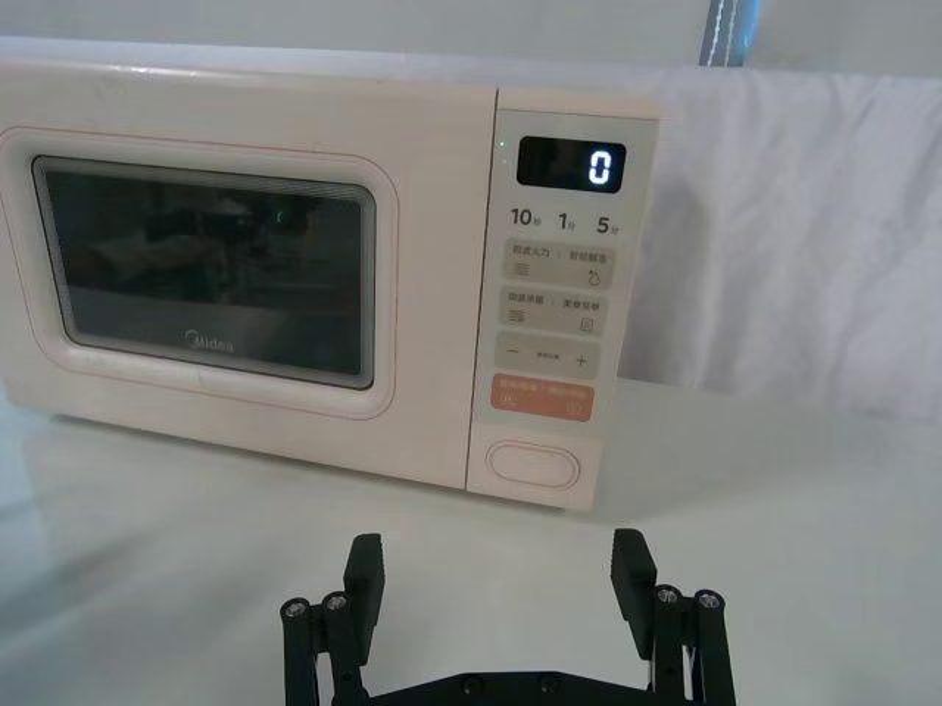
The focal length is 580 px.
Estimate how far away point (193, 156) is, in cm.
32.7
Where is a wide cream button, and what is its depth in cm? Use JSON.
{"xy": [535, 465], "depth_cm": 35.7}
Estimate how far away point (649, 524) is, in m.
0.379
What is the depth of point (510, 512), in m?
0.378
